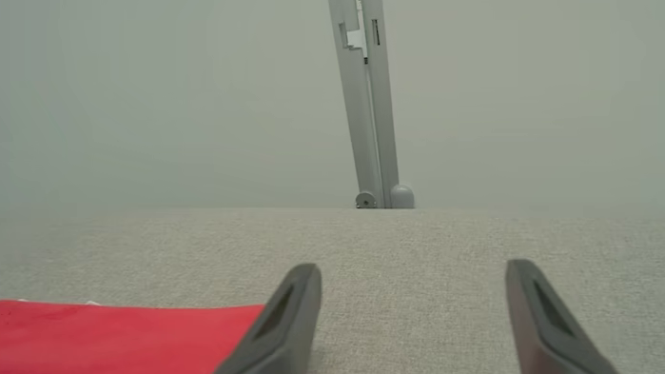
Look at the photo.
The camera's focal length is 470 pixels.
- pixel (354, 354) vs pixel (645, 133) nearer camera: pixel (354, 354)
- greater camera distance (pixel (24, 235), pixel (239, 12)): pixel (239, 12)
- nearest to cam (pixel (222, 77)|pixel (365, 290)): pixel (365, 290)
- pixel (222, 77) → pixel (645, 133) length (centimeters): 65
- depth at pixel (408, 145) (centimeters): 76
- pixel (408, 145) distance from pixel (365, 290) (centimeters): 46
